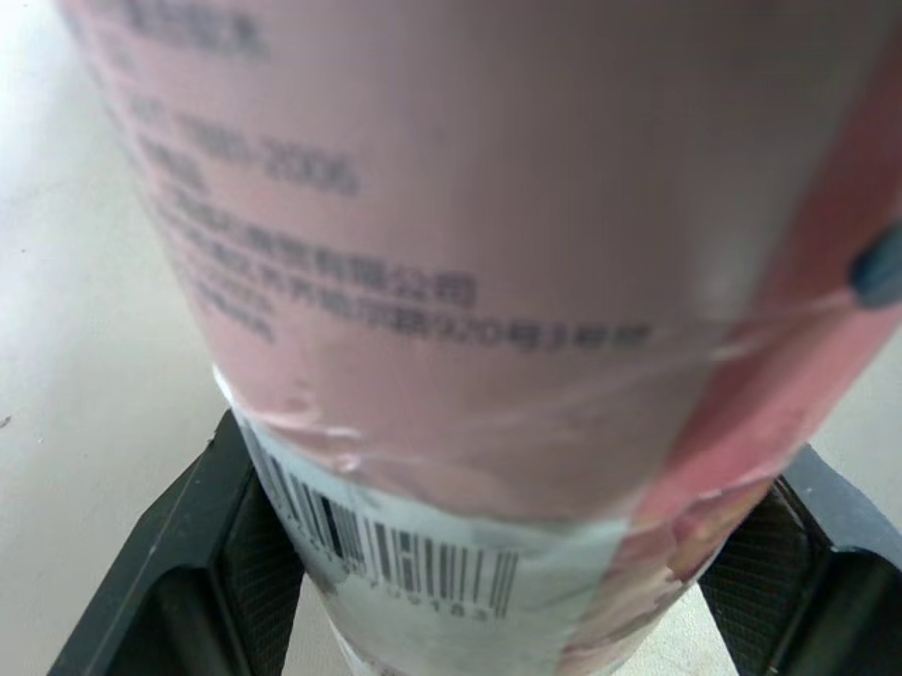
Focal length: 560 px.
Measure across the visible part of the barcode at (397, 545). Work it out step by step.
True span ~ 3.0 cm
Edges: (264, 485), (508, 596)
Span in the image = sqrt((508 - 264)**2 + (596 - 485)**2) = 268 px
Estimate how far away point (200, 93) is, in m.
0.041
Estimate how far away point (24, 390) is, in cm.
12.4
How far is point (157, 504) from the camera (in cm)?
6.3
